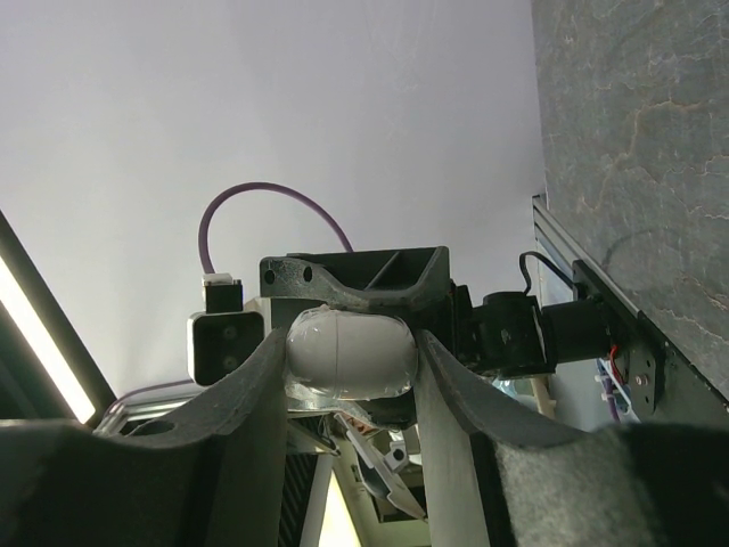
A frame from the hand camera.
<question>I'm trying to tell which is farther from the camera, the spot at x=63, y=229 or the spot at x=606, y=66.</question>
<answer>spot at x=63, y=229</answer>
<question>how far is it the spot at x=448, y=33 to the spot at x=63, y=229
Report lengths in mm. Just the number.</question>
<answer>739</answer>
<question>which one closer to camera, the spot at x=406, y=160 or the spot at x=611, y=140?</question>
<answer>spot at x=611, y=140</answer>
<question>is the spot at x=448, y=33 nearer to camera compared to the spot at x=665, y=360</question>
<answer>no</answer>
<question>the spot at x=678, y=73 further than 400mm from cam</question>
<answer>no</answer>
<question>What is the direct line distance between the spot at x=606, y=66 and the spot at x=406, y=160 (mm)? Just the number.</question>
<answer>365</answer>
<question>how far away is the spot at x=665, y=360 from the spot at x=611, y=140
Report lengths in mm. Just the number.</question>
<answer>194</answer>
